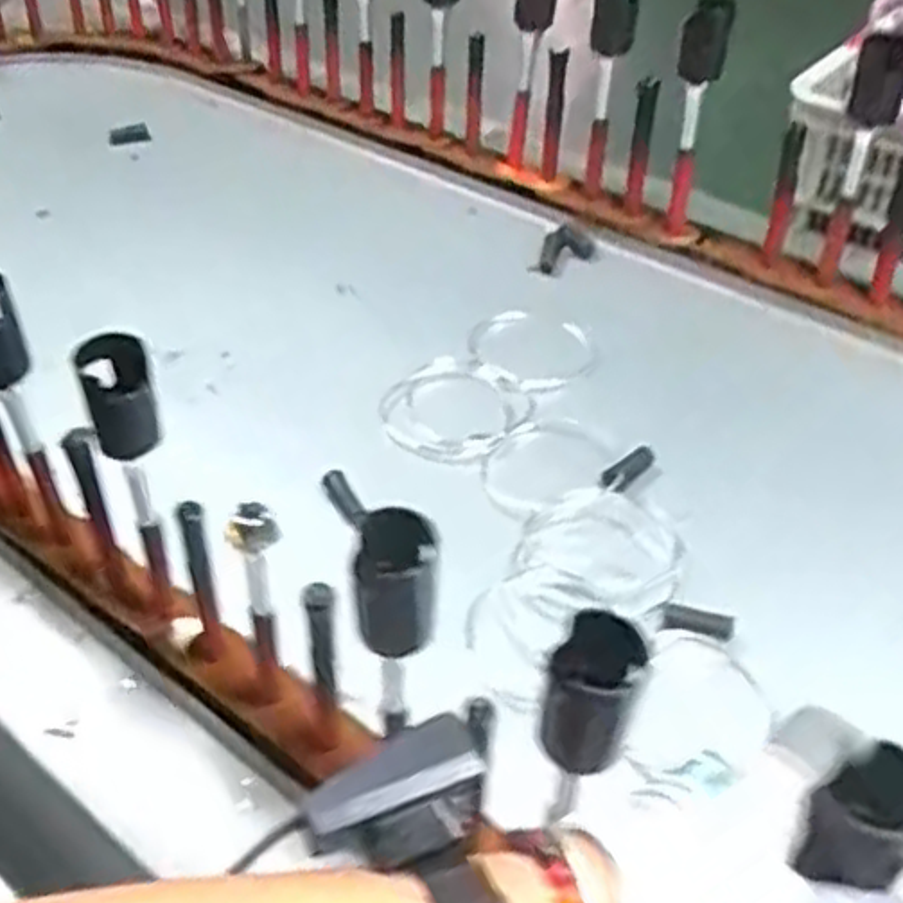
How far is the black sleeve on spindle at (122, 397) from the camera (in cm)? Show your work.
Edges: (102, 333), (140, 458)
Actual span ~ 7.5 cm
Span in the image = sqrt((140 - 102)**2 + (458 - 333)**2) = 131 px
Focal length ~ 1140 px
Distance from the camera = focal length * actual span / span in the image = 1140 * 7.5 / 131 = 65.3 cm
